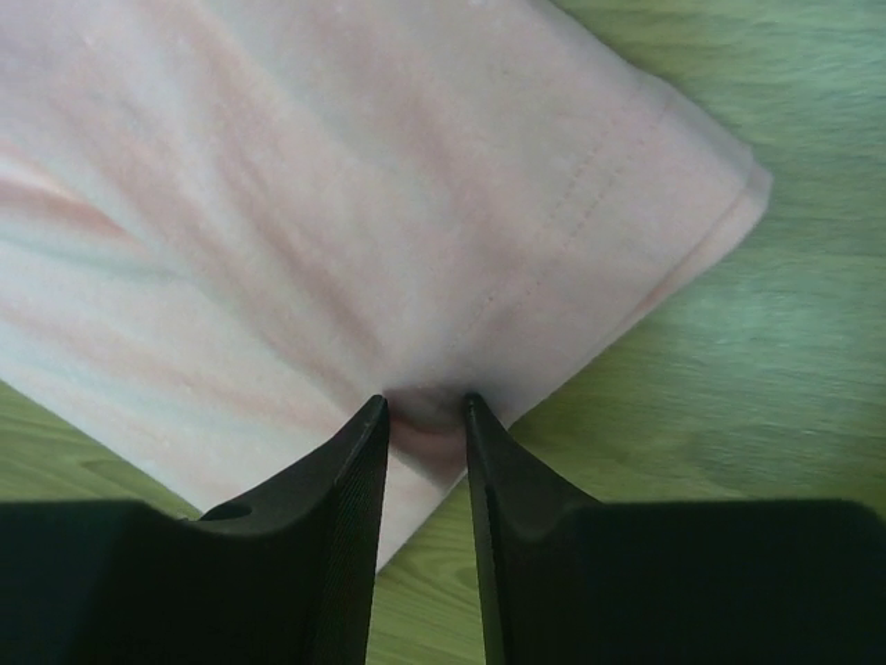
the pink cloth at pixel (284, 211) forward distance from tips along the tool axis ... 0.031 m
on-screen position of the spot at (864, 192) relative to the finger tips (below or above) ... above
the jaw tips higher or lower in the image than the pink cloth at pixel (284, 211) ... lower
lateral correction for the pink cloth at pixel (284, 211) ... left
